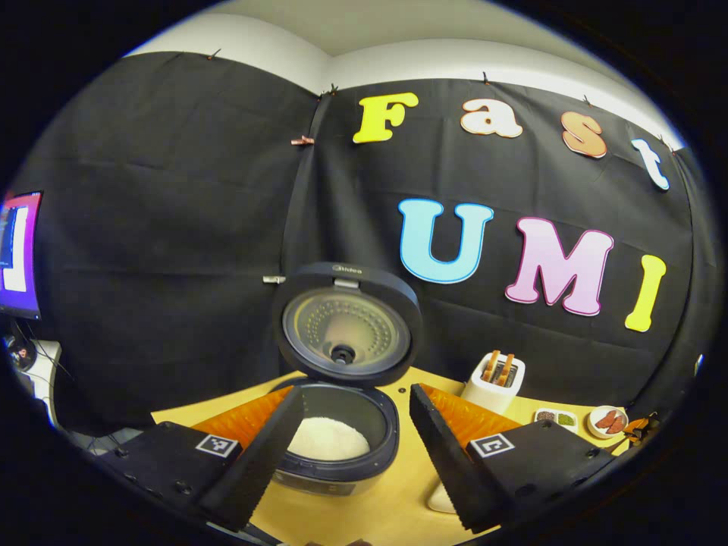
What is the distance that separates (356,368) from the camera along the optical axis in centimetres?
39.9

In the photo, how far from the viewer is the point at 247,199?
2.850ft

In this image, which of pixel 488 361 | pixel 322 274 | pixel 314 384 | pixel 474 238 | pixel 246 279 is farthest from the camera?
pixel 246 279

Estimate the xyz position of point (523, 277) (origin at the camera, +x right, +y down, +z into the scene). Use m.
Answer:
(0.524, 0.012, 0.671)

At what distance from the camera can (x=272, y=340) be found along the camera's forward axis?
1.071 meters

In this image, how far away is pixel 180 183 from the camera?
1.998 ft

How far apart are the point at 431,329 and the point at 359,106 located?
3.980 feet

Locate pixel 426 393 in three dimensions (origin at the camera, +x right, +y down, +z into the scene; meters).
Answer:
(0.037, 0.080, 0.123)

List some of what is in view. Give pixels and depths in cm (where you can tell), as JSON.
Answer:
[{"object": "lit monitor", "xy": [17, 253]}, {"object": "open rice cooker", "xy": [342, 425], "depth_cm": 39.6}, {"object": "pale room wall", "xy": [403, 52]}]

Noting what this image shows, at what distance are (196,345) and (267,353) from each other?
0.379m

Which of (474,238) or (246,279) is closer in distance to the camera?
(474,238)

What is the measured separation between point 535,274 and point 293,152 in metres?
1.174

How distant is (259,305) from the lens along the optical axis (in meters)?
0.998

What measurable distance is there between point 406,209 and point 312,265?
0.661m

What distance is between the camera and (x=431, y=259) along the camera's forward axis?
2.748 feet

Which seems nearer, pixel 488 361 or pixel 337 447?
pixel 337 447

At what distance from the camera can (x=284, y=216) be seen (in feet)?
3.442

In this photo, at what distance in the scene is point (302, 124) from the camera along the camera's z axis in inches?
39.51
